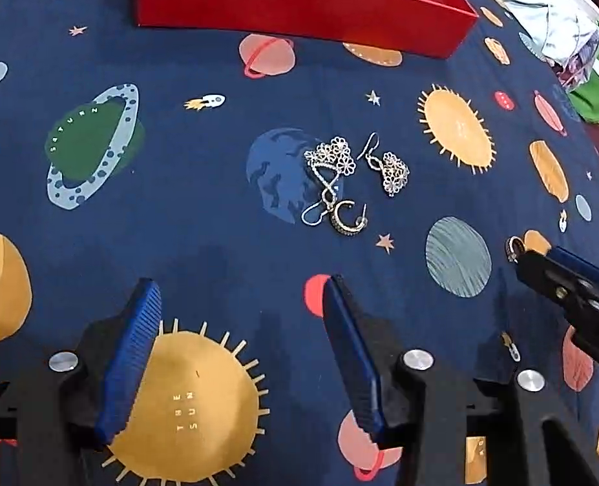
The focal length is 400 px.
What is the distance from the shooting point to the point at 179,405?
5.44 inches

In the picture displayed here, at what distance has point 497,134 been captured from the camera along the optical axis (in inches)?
10.67

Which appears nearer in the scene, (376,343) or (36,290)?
(376,343)

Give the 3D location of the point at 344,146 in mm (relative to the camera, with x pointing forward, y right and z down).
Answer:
(210, 25, -52)

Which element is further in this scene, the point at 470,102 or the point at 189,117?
the point at 470,102

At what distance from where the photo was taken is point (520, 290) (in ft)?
0.72

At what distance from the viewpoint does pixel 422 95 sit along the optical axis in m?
0.25

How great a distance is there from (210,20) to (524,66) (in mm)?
341

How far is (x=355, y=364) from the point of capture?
0.09 meters

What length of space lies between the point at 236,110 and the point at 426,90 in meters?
0.14

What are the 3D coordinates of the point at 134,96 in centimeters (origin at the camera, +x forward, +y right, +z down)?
(17.8, -8.3, -7.3)

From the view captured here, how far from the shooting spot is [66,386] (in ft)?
0.22

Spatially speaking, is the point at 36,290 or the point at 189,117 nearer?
the point at 36,290

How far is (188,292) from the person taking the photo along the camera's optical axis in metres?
0.16

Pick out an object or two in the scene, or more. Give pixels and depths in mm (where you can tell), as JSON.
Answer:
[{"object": "red tray", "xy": [298, 2], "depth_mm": 206}, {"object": "gold hoop earring", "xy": [512, 244]}]

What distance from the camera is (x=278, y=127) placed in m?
0.20

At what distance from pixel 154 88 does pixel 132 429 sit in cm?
16.2
